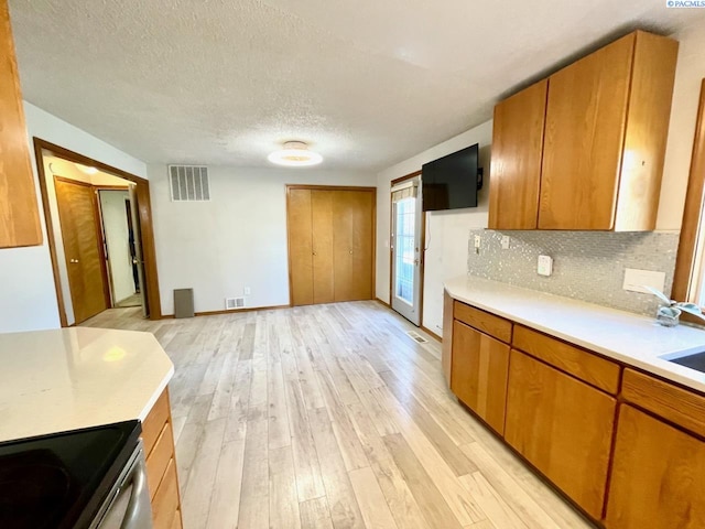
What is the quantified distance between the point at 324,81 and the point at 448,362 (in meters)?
2.21

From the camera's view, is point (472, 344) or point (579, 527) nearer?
point (579, 527)

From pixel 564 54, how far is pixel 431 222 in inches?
80.3

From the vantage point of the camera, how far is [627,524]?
115 cm

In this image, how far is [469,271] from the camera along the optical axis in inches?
111

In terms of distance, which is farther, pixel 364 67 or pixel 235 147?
pixel 235 147

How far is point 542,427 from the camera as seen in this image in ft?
4.87

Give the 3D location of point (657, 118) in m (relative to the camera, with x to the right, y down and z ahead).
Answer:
(1.48, -0.71, 1.39)

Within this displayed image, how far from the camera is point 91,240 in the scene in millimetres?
4586

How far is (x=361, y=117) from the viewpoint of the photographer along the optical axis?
7.73ft

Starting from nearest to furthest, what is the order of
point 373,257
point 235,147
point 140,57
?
point 140,57
point 235,147
point 373,257

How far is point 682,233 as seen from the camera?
1.40m

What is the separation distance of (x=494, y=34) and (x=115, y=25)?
1.75m

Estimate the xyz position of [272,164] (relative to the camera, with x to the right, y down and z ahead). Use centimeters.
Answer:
(-117, -146, 417)

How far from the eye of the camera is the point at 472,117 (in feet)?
7.91

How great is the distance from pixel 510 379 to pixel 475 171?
175cm

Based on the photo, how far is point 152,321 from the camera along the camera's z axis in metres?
4.20

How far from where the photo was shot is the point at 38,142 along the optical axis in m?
2.03

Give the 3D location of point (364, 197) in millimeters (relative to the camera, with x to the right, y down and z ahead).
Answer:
(204, -1173, 5020)

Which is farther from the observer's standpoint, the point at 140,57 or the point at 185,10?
the point at 140,57

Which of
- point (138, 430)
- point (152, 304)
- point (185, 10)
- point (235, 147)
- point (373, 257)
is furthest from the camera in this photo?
point (373, 257)

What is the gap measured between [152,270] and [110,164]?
1592 mm

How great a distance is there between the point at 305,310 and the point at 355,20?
13.1ft
